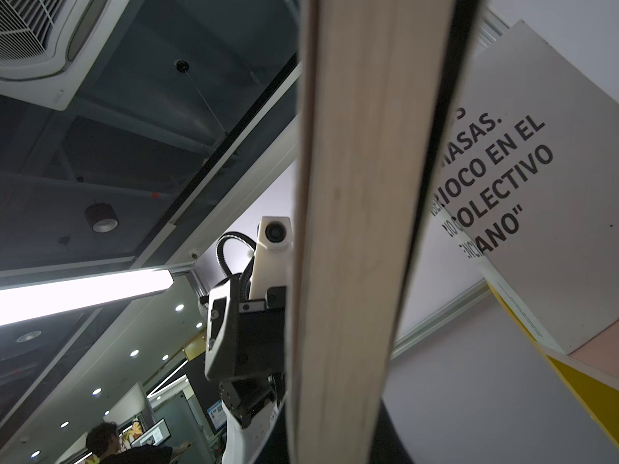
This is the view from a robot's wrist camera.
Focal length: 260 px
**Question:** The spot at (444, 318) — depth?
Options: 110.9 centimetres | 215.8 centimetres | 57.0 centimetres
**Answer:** 57.0 centimetres

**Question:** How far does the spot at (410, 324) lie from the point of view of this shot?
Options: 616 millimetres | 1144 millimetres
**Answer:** 616 millimetres

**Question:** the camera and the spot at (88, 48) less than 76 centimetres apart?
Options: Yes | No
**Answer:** No

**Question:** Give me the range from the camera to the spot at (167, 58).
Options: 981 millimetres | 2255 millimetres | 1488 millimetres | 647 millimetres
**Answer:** 2255 millimetres

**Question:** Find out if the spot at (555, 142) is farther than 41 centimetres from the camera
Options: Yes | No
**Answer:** No

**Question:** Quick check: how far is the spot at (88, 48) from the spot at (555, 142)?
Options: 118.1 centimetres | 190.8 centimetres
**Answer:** 190.8 centimetres

